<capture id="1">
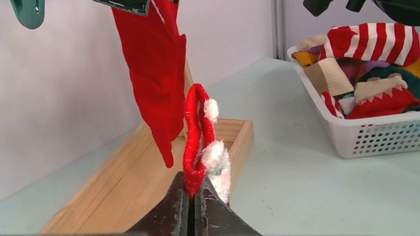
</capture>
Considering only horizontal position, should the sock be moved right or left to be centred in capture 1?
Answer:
left
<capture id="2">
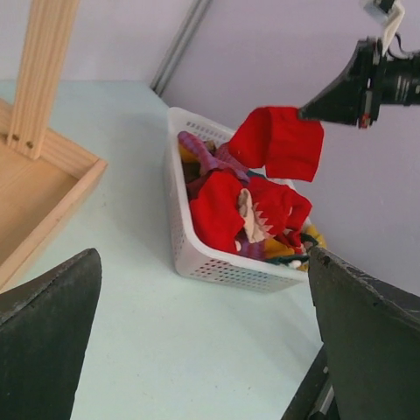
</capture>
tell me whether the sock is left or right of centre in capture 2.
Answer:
right
